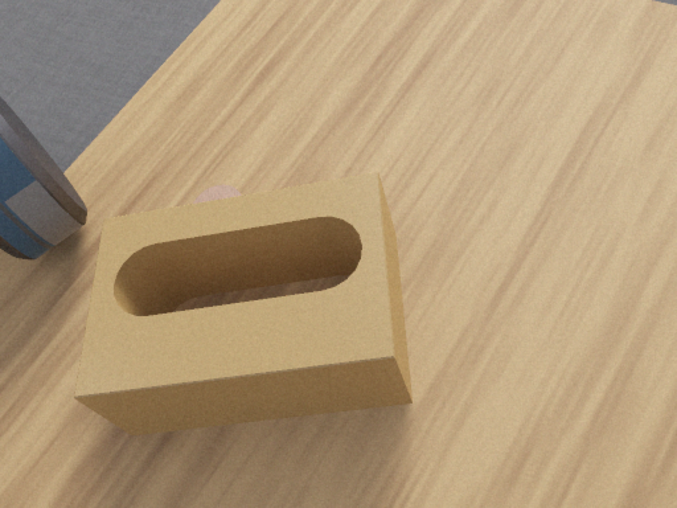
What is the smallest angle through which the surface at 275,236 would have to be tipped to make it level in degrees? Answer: approx. 90 degrees
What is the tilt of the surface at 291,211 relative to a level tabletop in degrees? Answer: approx. 0 degrees
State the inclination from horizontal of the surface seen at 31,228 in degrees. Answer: approx. 86 degrees
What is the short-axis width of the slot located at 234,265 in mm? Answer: approx. 31 mm
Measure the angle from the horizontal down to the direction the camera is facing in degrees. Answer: approx. 56 degrees
